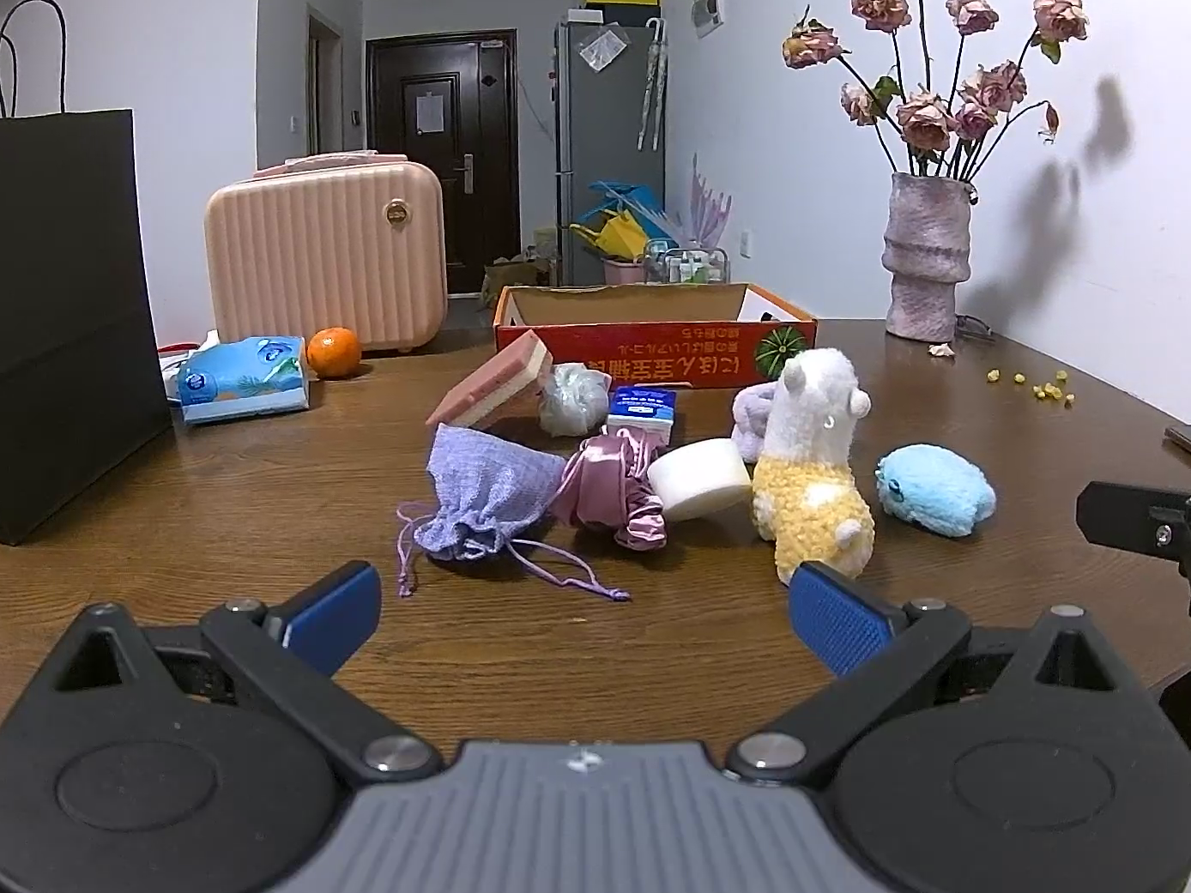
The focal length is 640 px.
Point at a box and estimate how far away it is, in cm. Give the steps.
Position in the image: (702, 336)
Endpoints: (496, 335), (815, 335)
Apparent size = 815 - 496 = 319 px
Physical size ≈ 32.6 cm
Distance from the camera = focal length × physical size / apparent size = 640 × 32.6 / 319 = 65.4 cm
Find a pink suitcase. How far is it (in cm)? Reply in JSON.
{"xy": [316, 244], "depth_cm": 71.1}
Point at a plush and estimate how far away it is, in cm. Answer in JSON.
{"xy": [931, 487], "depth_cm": 37.5}
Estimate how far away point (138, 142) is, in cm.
234.6
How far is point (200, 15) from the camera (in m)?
2.189
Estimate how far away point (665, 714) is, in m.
0.256
